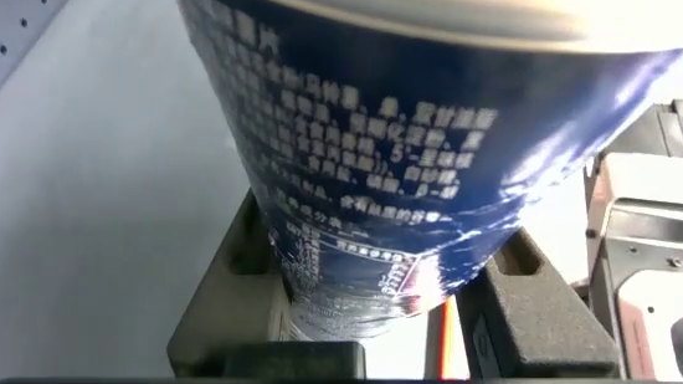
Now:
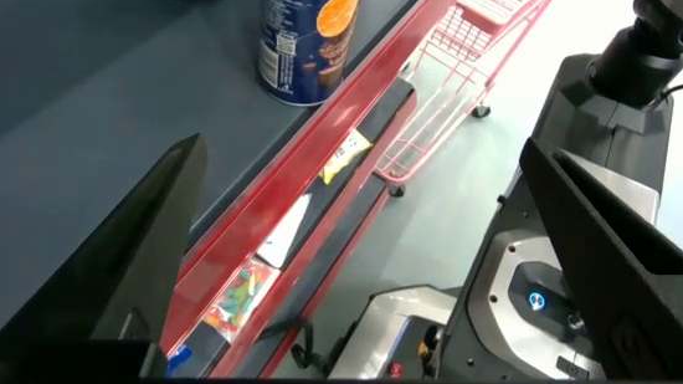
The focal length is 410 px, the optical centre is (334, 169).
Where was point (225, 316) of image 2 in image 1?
out of view
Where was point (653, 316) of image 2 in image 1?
on the gripper
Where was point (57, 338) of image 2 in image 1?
on the gripper
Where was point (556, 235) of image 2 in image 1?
on the gripper
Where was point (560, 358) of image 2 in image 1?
out of view
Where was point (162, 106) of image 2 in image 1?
out of view
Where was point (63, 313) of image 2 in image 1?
on the gripper
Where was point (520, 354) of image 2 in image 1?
out of view
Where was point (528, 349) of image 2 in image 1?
out of view
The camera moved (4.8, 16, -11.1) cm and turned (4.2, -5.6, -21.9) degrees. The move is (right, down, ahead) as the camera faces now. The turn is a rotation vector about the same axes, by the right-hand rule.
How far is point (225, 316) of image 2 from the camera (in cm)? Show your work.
Match in image 1: out of view, so can't triangulate
Depth by eye: about 58.9 cm
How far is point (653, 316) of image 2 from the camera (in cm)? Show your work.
Match in image 1: it moves with the camera, so can't triangulate
Depth by eye: about 7.5 cm
